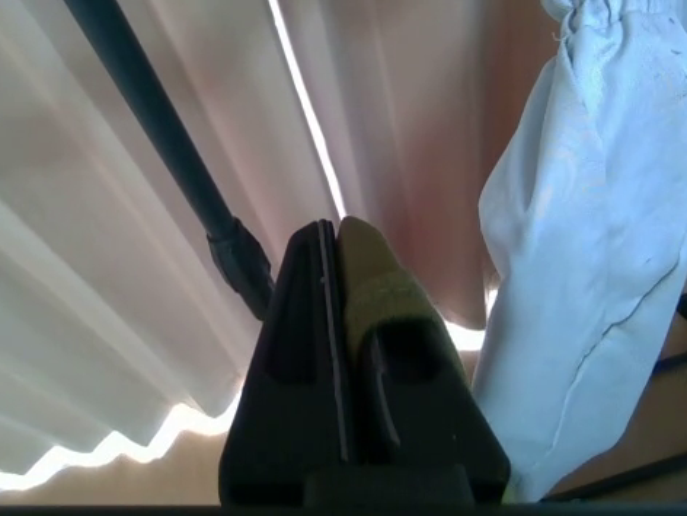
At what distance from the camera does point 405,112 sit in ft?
2.042

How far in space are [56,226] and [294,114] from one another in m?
0.354

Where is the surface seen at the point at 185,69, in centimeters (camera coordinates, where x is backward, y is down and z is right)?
(-51.3, -21.4, -17.9)

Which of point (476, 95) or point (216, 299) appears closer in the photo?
point (476, 95)

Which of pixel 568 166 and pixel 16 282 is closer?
pixel 568 166

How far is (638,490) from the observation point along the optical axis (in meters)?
0.861

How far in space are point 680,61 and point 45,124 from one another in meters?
0.573

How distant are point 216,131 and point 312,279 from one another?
0.527 metres

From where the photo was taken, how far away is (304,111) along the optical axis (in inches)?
22.33

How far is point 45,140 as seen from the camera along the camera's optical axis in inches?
20.20

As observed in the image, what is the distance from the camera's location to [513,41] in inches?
23.16

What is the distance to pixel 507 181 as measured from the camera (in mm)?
168

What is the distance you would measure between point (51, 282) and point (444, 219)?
63.4 cm

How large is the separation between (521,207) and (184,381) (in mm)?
949

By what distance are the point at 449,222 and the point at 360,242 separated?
2.371ft

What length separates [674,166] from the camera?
16.5 centimetres

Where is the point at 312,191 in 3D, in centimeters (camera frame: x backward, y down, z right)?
(-67.4, -9.6, -4.7)

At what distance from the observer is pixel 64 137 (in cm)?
52.1

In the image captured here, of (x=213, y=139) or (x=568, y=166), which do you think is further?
(x=213, y=139)

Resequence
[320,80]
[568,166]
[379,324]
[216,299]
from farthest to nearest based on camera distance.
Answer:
[216,299], [320,80], [568,166], [379,324]

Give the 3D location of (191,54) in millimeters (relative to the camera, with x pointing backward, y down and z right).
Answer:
(-500, -224, -168)

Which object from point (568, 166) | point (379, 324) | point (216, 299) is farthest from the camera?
point (216, 299)

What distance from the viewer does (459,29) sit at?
0.557 metres
